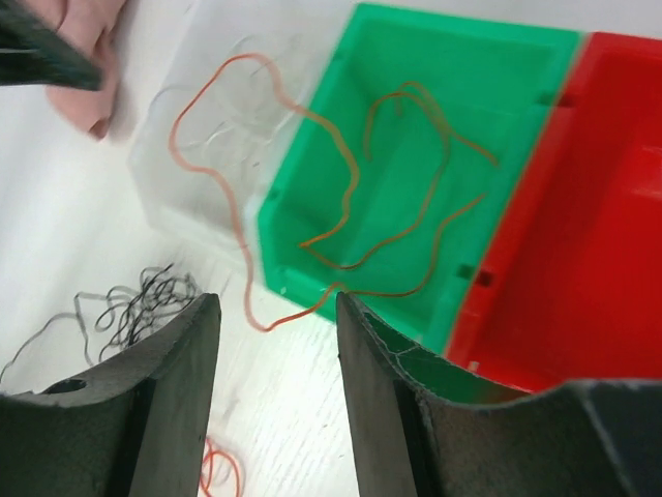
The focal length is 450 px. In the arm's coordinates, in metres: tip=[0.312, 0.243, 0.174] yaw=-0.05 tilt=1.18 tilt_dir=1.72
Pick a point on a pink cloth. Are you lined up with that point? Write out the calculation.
Pink cloth: pixel (83, 20)
Going straight down, the gripper lands at: (386, 331)
Offset right in the image ≈ -0.273 m
Offset up in the image ≈ 0.310 m
Image right, in the arm's axes = (cos(yaw), sin(yaw)) = (cos(-0.05), sin(-0.05)) = (0.999, -0.050)
Image up, in the arm's axes = (-sin(yaw), cos(yaw)) = (0.050, 0.999)
Move = offset right × image right + offset up × image up = -0.273 × (0.999, -0.050) + 0.310 × (0.050, 0.999) = (-0.257, 0.323) m
New position = tip + move = (0.312, 0.243) + (-0.257, 0.323) = (0.055, 0.566) m
Length of the move = √((-0.257)² + 0.323²) = 0.413 m
Lined up (within 0.02 m)? 0.413 ≥ 0.02, so no
